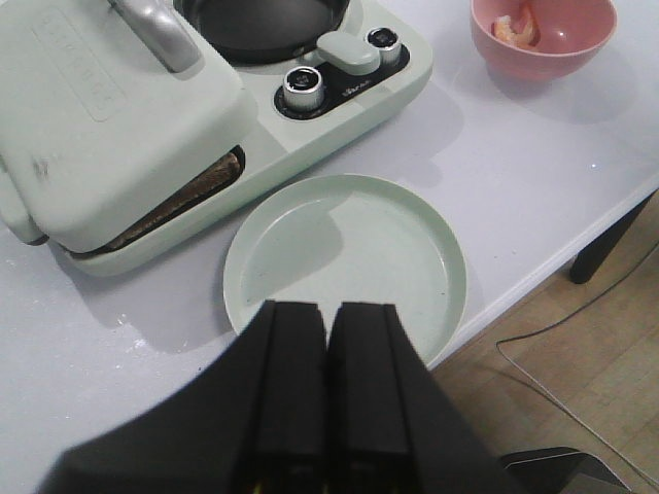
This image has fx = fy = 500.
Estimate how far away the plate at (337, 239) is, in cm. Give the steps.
Actual span ≈ 18.2 cm
Opposite edges: (232, 242), (465, 281)
Span in pixels = √((465 - 232)² + (281 - 242)²) = 236 px
Distance = focal length · actual span / span in pixels = 500 · 18.2 / 236 = 38.6 cm
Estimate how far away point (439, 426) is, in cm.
7.5
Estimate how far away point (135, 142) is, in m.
0.326
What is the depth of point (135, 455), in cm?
6.4
